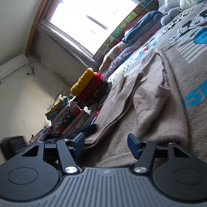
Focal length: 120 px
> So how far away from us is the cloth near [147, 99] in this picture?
0.19 meters
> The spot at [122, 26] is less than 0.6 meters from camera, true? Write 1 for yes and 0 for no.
0
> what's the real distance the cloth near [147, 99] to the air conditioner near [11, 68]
2.58 meters
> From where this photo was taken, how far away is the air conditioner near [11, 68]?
1.77 meters
